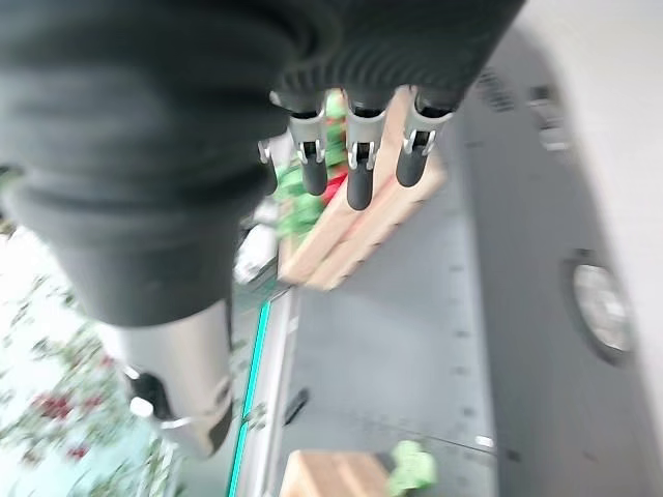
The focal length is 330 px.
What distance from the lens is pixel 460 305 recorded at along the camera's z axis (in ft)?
1.373

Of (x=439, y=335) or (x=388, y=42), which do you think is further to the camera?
(x=439, y=335)

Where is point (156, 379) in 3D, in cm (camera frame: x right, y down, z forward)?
(-3.4, 2.4, 6.9)

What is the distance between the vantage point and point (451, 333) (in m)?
0.420

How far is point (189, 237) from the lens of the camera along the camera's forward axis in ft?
0.182

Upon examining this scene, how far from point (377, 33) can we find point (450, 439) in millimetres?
426

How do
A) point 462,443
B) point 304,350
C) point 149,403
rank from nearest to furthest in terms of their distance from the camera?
point 149,403 < point 462,443 < point 304,350

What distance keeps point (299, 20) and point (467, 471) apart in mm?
423

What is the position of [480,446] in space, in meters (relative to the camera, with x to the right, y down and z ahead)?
(0.170, 0.190, 0.340)

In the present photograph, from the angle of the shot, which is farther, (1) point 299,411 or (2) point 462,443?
(1) point 299,411

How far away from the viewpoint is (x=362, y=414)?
0.556 m

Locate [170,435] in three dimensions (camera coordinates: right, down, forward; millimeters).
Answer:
(-35, 41, 79)

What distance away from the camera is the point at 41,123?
4.2 centimetres

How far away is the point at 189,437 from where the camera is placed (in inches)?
3.18

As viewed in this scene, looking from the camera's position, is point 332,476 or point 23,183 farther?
point 332,476

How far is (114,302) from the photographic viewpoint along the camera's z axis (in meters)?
0.059

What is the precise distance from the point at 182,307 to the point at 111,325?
1.4 centimetres

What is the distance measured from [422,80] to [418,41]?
13mm

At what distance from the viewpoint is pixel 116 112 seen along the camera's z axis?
4.2 centimetres

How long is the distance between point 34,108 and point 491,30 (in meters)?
0.082

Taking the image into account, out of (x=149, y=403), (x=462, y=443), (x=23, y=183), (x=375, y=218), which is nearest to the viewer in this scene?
(x=23, y=183)

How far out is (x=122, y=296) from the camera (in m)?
0.058

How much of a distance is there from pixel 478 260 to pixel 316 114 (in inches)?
13.33
